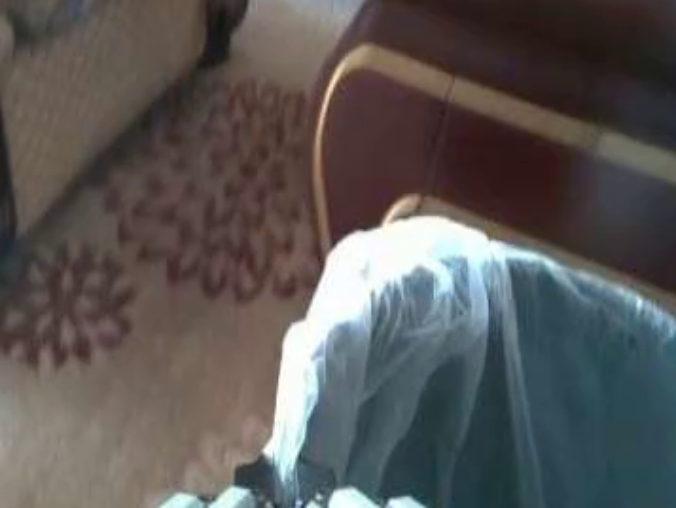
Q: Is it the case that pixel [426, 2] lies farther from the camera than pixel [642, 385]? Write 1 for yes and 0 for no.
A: 1
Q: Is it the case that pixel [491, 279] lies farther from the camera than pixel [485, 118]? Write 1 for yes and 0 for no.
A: 0
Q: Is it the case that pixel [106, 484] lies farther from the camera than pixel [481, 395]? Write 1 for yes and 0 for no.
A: 1
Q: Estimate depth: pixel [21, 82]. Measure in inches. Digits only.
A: 27.7
